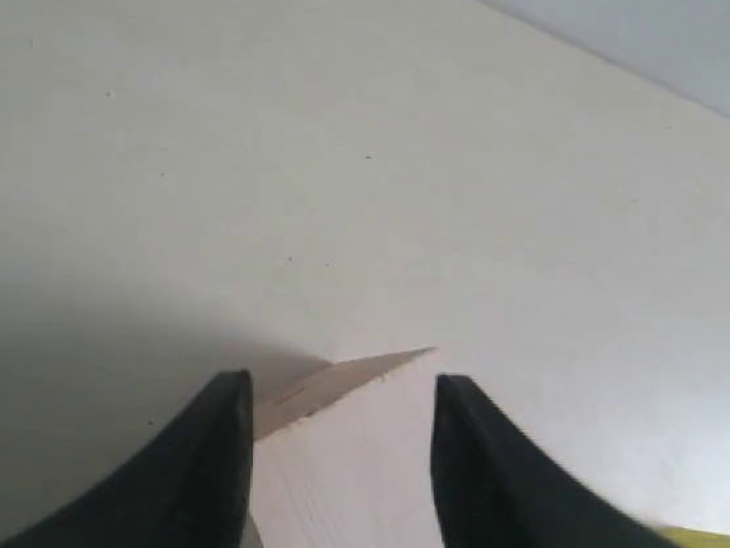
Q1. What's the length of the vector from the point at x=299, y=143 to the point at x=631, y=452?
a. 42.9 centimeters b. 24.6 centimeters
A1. b

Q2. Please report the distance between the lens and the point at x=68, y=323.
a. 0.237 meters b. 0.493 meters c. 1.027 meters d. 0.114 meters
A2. a

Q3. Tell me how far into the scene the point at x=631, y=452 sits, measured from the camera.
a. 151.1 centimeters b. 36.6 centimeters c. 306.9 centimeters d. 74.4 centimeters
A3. b

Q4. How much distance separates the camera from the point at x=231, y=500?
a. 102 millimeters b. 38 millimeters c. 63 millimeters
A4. a

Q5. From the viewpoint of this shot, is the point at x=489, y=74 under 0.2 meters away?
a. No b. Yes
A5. a

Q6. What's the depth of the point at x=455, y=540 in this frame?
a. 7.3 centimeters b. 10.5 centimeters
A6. b

